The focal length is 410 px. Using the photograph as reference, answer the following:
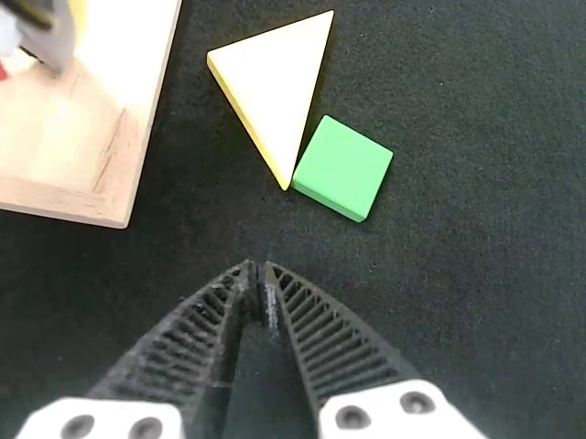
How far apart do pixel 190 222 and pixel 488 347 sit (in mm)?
135

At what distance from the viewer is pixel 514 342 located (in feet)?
0.594

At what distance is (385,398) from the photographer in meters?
0.077

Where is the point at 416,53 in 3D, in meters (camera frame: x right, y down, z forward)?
(0.066, -0.082, 0.214)

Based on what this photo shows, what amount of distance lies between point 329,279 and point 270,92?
84 millimetres

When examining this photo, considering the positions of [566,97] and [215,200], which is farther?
[566,97]

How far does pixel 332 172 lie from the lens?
0.174m

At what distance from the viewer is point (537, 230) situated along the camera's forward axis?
20.0 cm

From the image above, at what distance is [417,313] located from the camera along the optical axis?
0.175 meters

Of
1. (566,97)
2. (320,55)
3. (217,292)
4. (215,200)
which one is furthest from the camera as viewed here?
(566,97)

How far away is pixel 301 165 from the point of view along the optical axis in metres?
0.172

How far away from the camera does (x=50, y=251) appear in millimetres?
148

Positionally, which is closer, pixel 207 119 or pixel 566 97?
pixel 207 119

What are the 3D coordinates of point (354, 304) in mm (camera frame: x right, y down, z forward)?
(27, 37, 169)

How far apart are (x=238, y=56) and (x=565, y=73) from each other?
18.8 centimetres

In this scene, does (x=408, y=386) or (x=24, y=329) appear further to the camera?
(x=24, y=329)

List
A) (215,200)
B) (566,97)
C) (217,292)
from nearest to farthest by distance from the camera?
(217,292)
(215,200)
(566,97)

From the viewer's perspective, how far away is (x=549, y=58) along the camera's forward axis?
237 millimetres

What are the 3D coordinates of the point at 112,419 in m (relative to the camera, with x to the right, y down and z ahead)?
(-0.030, 0.035, 0.072)

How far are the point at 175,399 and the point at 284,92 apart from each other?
0.139m

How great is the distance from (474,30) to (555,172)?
8.8 cm

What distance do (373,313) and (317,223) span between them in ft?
0.142

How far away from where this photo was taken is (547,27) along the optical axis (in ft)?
0.802
